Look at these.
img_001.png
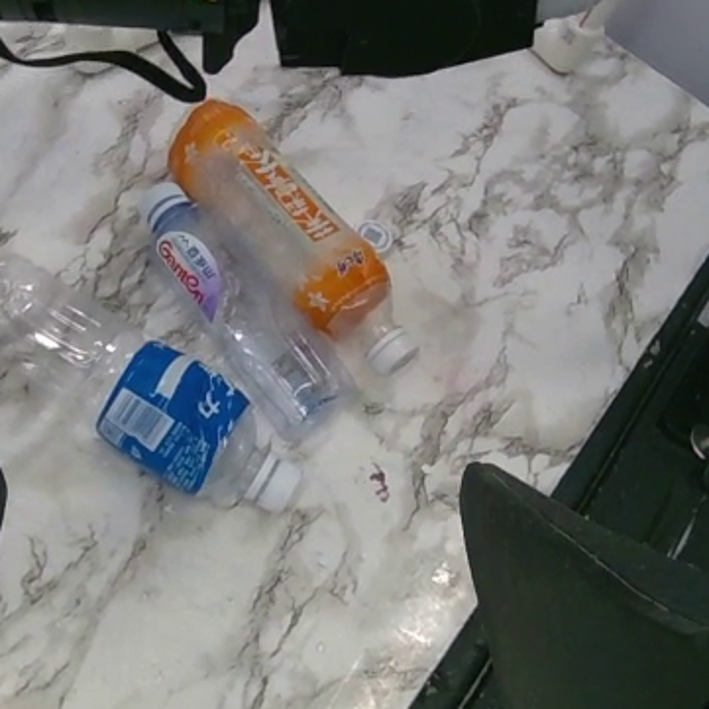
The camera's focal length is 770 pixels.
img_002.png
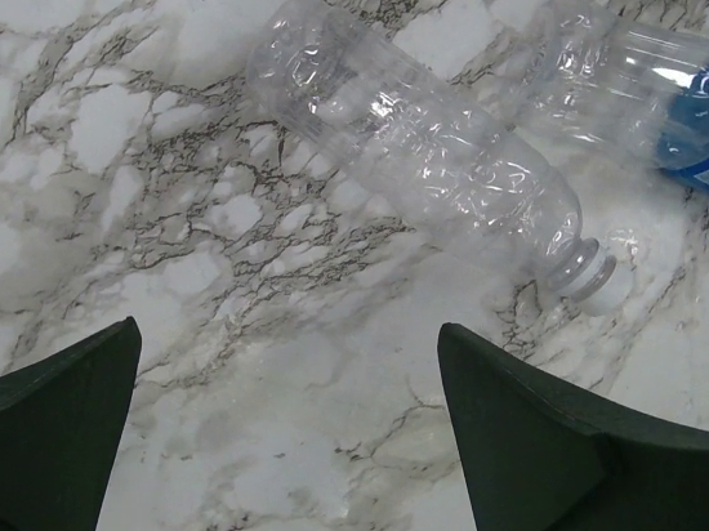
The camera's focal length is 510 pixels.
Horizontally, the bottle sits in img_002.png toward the right.
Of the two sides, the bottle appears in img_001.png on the left.
